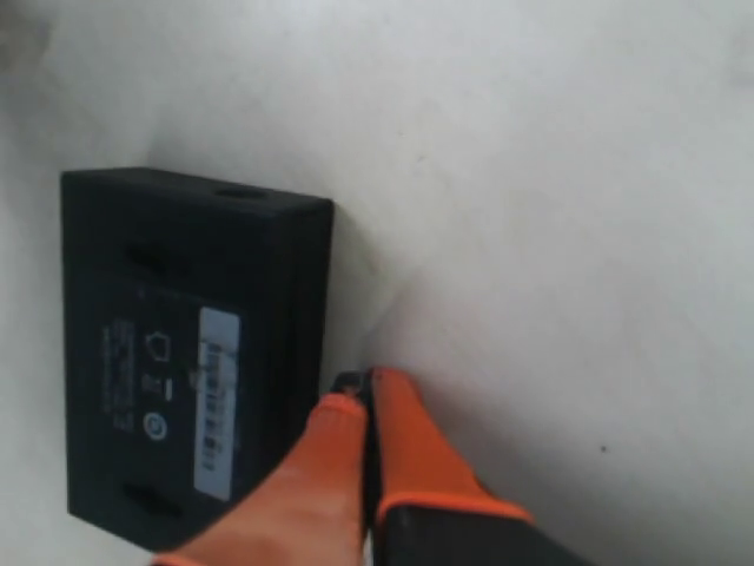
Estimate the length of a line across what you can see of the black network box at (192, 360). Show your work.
Actual size ≈ 5.4 cm
Edges: (65, 360), (322, 360)
Size in the image = 322 - 65 = 257 px
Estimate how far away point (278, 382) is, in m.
0.108
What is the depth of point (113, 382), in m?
0.119
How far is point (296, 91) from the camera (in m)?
0.120
